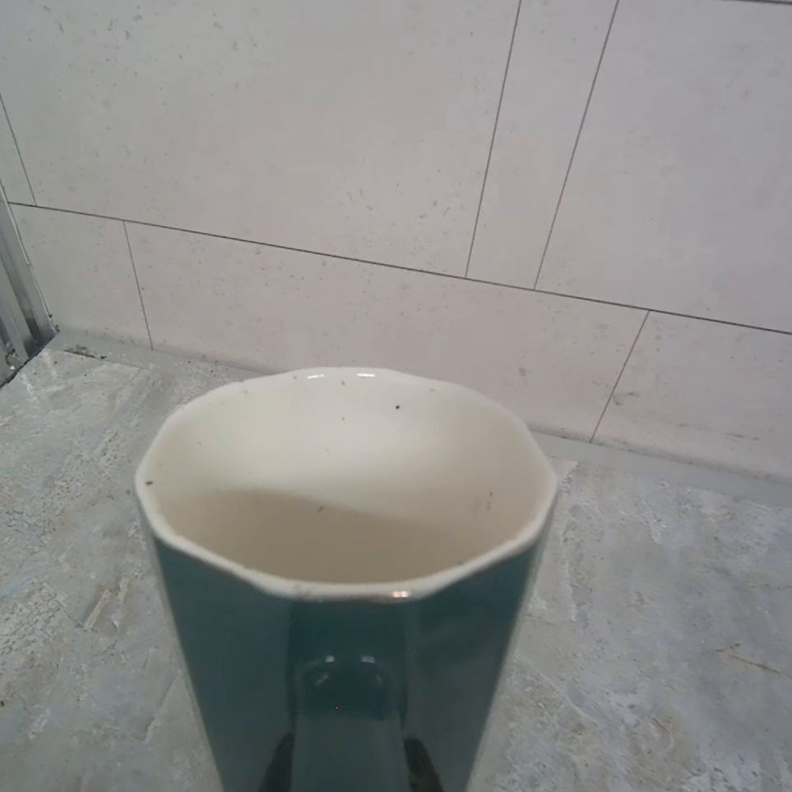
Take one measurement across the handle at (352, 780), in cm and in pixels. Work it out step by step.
Actual size ≈ 1.5 cm
Opposite edges: (290, 780), (409, 780)
Size in the image = 409 - 290 = 119 px
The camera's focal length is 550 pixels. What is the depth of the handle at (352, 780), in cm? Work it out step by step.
Depth = focal length * actual size / size in the image = 550 * 1.5 / 119 = 6.9 cm
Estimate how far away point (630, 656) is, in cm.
23.6
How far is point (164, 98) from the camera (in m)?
0.289
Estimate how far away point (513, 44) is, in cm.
23.6
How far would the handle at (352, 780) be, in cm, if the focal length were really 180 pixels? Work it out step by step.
Depth = focal length * actual size / size in the image = 180 * 1.5 / 119 = 2.3 cm
